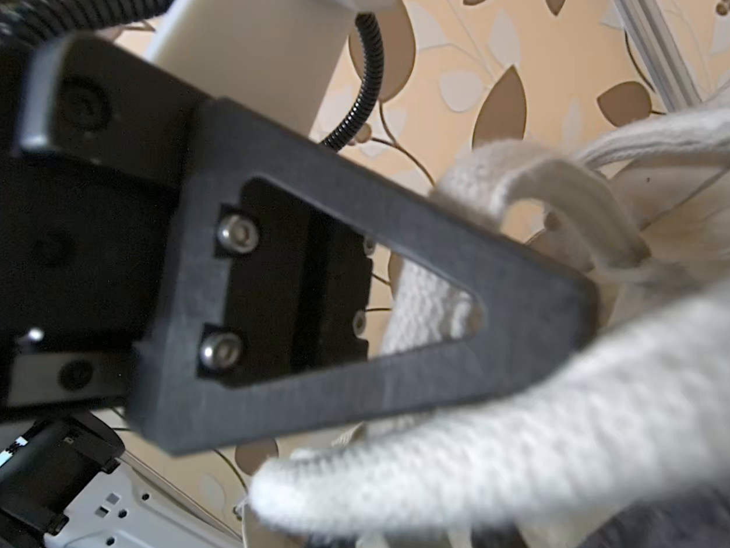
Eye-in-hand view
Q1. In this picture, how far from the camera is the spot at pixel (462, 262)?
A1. approx. 2.4 in

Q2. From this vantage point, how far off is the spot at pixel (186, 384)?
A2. approx. 3.1 in

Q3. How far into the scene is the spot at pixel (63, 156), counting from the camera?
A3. approx. 2.8 in

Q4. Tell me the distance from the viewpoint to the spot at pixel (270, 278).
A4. approx. 3.4 in

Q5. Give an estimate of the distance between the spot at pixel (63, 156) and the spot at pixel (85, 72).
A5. approx. 0.5 in

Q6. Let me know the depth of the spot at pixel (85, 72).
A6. approx. 2.7 in

